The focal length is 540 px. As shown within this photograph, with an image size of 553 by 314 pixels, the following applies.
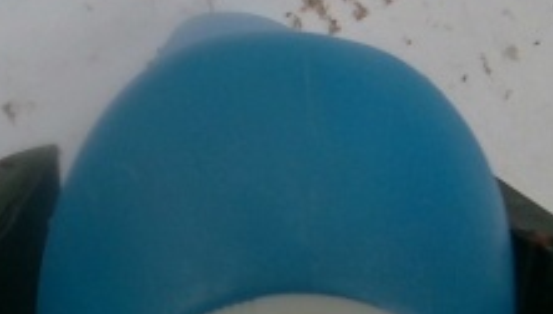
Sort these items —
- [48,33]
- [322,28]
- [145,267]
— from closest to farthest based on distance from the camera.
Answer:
[145,267]
[48,33]
[322,28]

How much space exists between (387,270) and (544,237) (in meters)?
0.029

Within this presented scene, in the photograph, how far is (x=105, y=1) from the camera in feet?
0.686

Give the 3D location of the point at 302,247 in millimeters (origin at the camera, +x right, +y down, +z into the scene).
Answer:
(3, 11, 66)

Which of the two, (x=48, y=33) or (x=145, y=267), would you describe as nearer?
(x=145, y=267)

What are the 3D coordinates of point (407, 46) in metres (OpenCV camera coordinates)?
(0.057, -0.050, 0.257)

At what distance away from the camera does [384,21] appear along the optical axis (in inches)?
9.94

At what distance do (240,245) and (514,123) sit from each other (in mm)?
240

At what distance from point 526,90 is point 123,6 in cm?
18.7

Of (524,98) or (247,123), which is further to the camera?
(524,98)

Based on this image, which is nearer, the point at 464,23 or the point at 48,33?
the point at 48,33

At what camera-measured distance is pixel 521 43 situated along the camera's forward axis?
0.873 ft

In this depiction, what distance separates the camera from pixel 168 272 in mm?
64

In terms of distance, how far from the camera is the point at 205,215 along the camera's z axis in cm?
6.6

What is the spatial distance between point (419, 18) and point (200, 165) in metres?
0.210

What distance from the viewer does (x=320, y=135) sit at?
0.233 ft

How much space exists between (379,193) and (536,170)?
238 millimetres

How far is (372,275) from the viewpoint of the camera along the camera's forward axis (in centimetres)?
6.8

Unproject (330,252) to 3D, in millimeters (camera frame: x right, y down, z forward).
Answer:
(6, 11, 67)

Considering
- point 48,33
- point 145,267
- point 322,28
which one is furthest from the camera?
point 322,28

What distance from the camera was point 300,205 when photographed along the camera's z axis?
0.222ft

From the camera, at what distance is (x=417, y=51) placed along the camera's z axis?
0.259m
